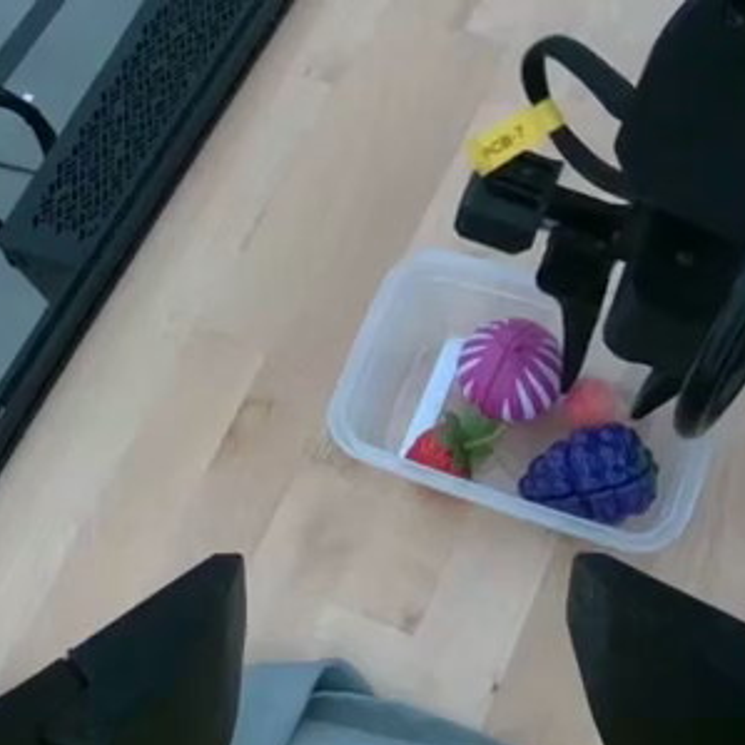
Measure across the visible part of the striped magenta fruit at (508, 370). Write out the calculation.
Actual size ~ 5.2 cm
Endpoints: (508, 320), (508, 422)
Size in pixels = 422 - 320 = 102 px
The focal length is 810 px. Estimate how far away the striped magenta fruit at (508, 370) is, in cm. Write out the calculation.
Distance = focal length * actual size / size in pixels = 810 * 5.2 / 102 = 41.3 cm
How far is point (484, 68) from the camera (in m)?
0.521
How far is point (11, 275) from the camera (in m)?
1.562
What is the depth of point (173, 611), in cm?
8.6
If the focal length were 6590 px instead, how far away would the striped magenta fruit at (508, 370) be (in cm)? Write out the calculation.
Distance = focal length * actual size / size in pixels = 6590 * 5.2 / 102 = 336.0 cm
